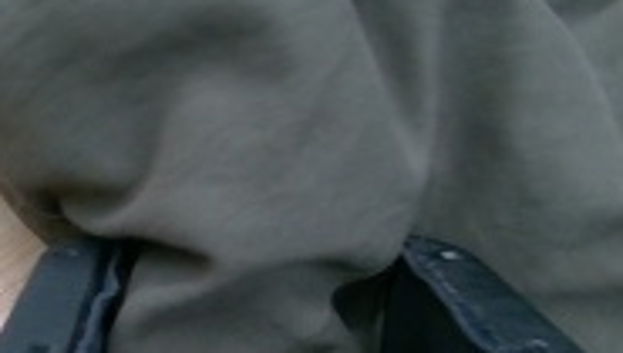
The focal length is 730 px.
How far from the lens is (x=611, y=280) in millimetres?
116

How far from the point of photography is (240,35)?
0.282 ft

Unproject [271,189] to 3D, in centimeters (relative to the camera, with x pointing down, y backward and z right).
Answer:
(0.2, -8.7, -0.5)

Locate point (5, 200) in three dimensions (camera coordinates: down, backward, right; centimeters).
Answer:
(0.4, -11.5, -5.1)

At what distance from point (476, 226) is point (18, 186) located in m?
0.064

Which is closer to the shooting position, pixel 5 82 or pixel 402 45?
pixel 5 82

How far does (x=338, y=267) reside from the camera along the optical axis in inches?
3.58

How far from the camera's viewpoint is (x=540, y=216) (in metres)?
0.112

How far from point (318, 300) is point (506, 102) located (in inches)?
1.70

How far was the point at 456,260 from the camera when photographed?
3.78 inches

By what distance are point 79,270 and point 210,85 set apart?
0.089 feet

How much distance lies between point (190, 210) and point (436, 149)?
43 millimetres

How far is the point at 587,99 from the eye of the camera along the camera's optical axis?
0.400 ft

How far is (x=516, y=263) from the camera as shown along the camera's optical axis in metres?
0.110

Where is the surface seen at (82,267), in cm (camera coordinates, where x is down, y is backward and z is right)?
(1.1, -8.6, -2.8)

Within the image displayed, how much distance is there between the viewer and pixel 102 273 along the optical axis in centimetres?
8.8

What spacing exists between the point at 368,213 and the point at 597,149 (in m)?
0.045

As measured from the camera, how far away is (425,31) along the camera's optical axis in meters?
0.105

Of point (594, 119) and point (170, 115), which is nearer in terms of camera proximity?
point (170, 115)

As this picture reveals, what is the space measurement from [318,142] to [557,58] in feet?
0.154

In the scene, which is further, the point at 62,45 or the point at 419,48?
the point at 419,48
